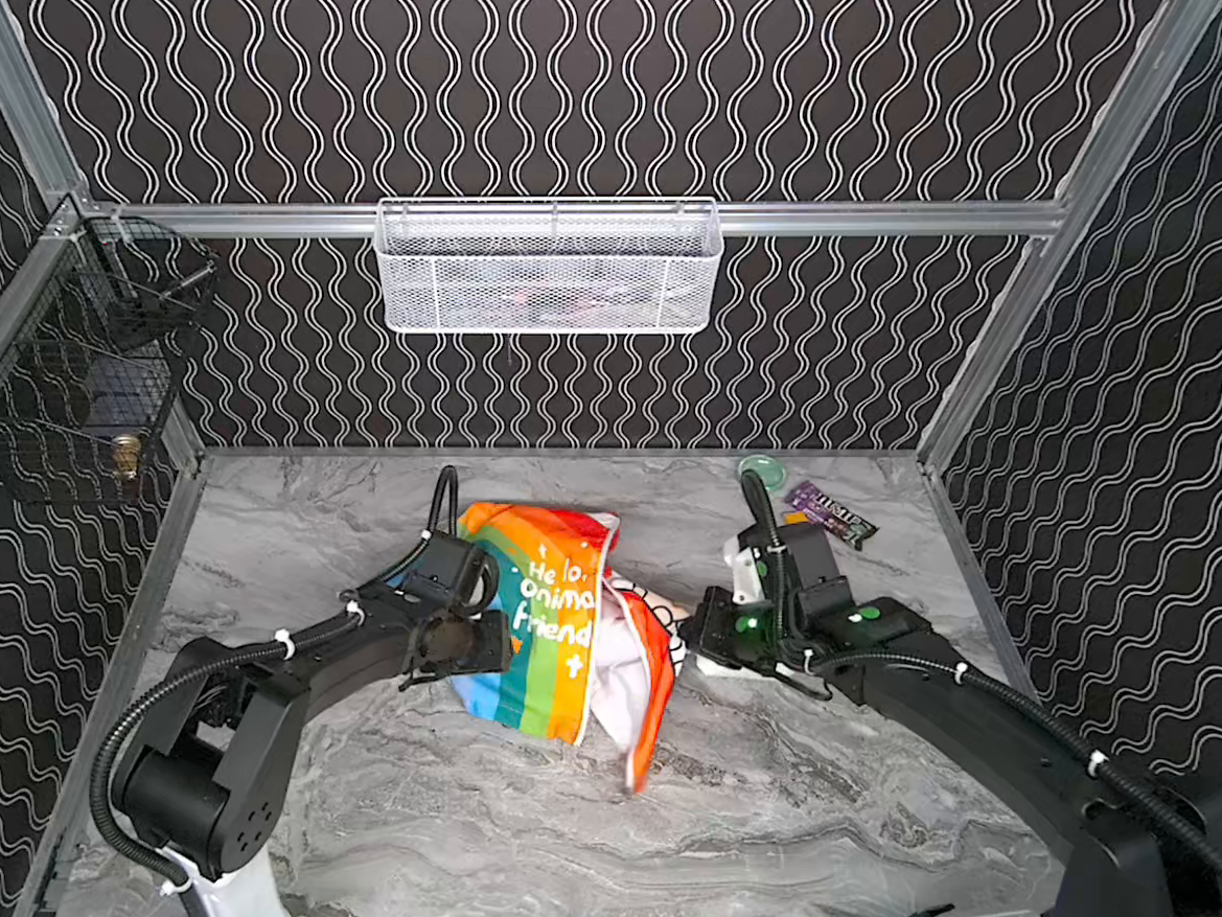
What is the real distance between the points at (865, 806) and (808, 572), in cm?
38.1
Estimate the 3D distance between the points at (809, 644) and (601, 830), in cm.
36.2
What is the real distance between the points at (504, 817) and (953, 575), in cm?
70.0
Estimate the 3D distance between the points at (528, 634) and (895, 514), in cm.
60.0
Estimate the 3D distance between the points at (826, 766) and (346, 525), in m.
0.710
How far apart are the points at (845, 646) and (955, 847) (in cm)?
42.3
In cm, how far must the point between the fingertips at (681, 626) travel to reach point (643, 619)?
4.3
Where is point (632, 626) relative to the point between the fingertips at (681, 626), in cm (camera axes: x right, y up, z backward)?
-5.0, -0.3, -2.3
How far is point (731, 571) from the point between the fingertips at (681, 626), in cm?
10.0
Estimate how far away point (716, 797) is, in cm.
89.1
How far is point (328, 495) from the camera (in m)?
1.173
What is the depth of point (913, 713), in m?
0.555
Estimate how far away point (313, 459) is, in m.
1.214
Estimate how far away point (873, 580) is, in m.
1.077
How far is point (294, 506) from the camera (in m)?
1.157
